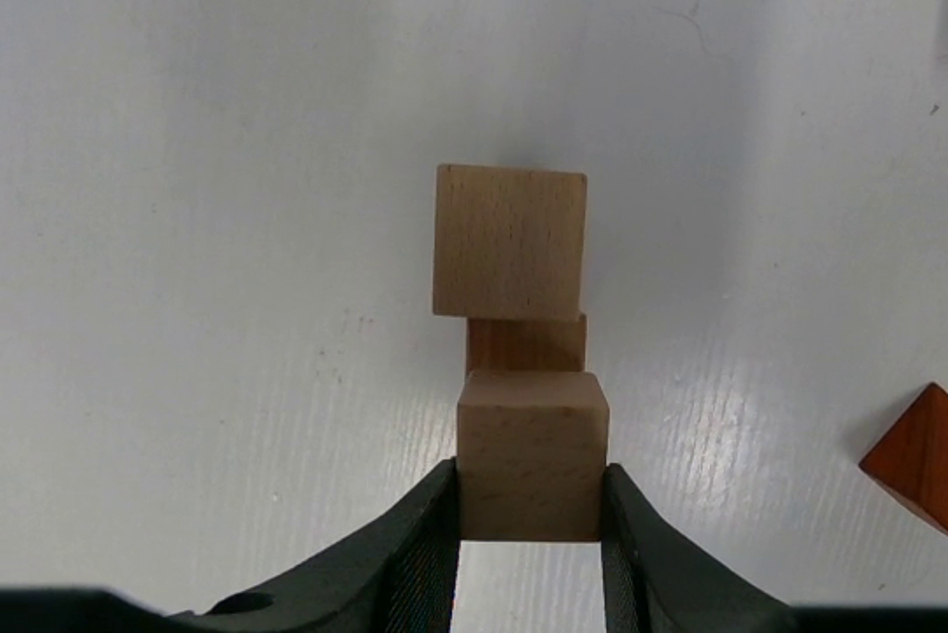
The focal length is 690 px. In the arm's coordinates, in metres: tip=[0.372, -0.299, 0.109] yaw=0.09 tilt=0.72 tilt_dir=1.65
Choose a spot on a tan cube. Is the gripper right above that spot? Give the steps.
Tan cube: at (531, 428)
Spot straight below the gripper: (531, 475)
Error right in the image: about 0.000 m
Error up in the image: about 0.012 m
Image right, in the arm's axes = (cos(yaw), sin(yaw)) = (cos(0.09), sin(0.09)) = (0.996, 0.090)
Image up, in the arm's axes = (-sin(yaw), cos(yaw)) = (-0.090, 0.996)
Move = error right * image right + error up * image up = 0.000 * (0.996, 0.090) + 0.012 * (-0.090, 0.996) = (-0.001, 0.012) m
Goal = tip + move = (0.372, -0.299) + (-0.001, 0.012) = (0.371, -0.287) m
Distance to move = sqrt((-0.001)^2 + 0.012^2) = 0.012 m
Lined up (within 0.02 m)? 0.012 < 0.02, so yes
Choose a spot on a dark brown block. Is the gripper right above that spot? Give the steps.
Dark brown block: at (929, 460)
Spot straight below the gripper: (531, 475)
Error right in the image: about 0.132 m
Error up in the image: about -0.016 m (measured in the arm's xy plane; from this camera angle, the point appears above the landing spot)
Image right, in the arm's axes = (cos(yaw), sin(yaw)) = (cos(0.09), sin(0.09)) = (0.996, 0.090)
Image up, in the arm's axes = (-sin(yaw), cos(yaw)) = (-0.090, 0.996)
Move = error right * image right + error up * image up = 0.132 * (0.996, 0.090) + (-0.016) * (-0.090, 0.996) = (0.133, -0.004) m
Goal = tip + move = (0.372, -0.299) + (0.133, -0.004) = (0.505, -0.303) m
Distance to move = sqrt(0.133^2 + (-0.004)^2) = 0.133 m
Lined up (within 0.02 m)? 0.133 >= 0.02, so no
